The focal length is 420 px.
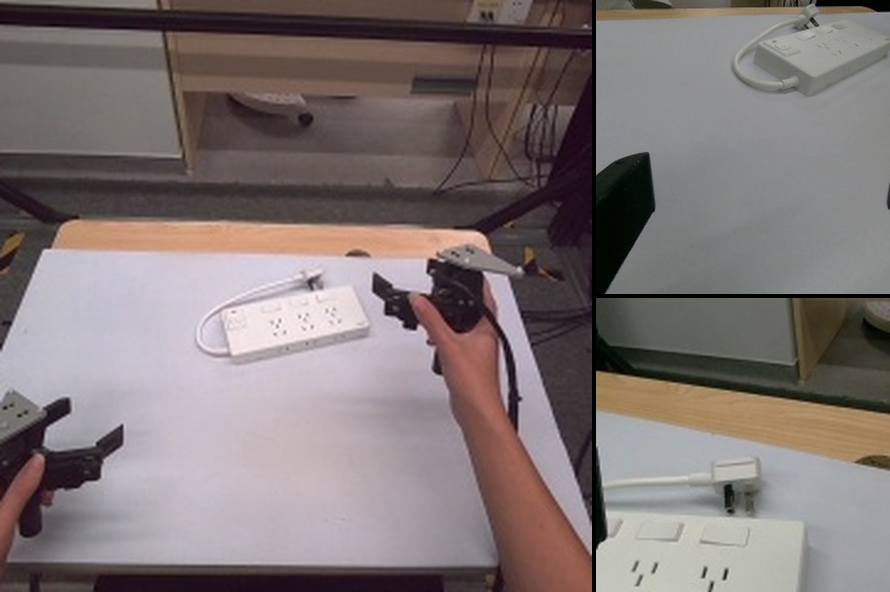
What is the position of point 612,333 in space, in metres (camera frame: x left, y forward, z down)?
(0.570, 1.830, -0.489)

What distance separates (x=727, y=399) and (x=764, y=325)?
110.5 cm

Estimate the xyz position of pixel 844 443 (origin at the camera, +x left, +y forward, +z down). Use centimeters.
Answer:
(-9.3, 37.9, -0.2)

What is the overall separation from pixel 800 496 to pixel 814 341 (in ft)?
4.53

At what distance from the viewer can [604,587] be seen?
0.803 feet

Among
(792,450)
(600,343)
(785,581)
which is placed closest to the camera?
(785,581)

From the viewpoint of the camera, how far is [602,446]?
0.40 metres

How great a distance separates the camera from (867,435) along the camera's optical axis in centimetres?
38.3

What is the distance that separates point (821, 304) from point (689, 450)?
1.39m

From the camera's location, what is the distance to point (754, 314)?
4.871 ft

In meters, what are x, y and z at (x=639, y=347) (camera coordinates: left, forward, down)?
(0.448, 1.813, -0.427)

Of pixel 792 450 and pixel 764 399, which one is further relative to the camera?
pixel 764 399

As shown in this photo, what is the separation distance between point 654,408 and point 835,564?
11.36 inches

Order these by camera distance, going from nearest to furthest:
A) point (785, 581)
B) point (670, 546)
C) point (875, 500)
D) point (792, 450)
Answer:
1. point (785, 581)
2. point (670, 546)
3. point (875, 500)
4. point (792, 450)

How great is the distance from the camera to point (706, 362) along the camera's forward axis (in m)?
1.70

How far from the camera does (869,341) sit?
175.5 cm

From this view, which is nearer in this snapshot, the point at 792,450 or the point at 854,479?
the point at 854,479

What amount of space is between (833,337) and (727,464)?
1642 millimetres

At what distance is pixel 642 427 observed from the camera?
0.41 m

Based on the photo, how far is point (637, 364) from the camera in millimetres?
1835

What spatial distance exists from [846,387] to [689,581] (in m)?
1.37

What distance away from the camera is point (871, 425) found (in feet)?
1.28

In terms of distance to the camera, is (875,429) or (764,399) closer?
(875,429)
